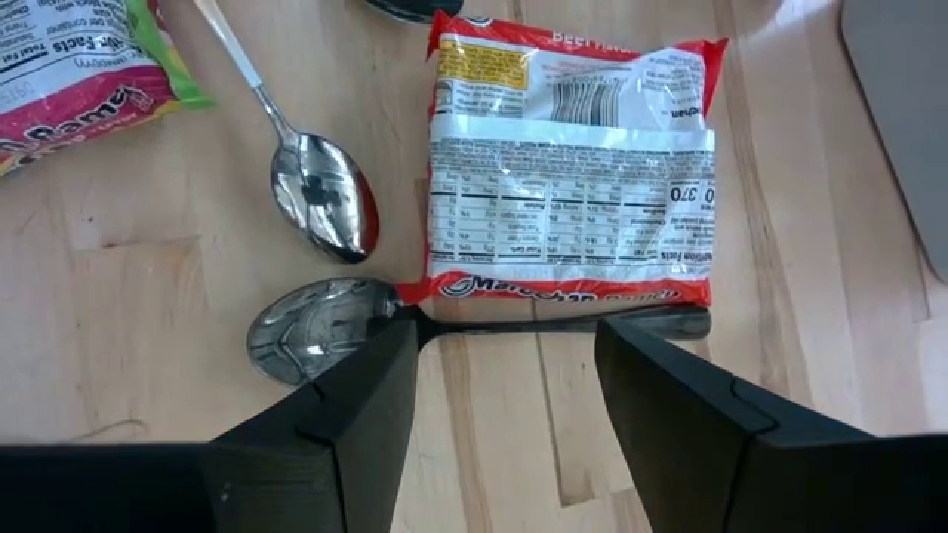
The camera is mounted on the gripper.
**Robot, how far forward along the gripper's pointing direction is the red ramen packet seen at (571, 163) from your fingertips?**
9.4 cm.

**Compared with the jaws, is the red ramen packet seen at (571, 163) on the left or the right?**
Right.

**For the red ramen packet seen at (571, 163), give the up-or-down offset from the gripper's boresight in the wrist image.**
Up: 2.6 cm.

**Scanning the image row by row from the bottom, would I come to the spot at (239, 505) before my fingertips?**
Yes.

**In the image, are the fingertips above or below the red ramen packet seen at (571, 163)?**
Below.

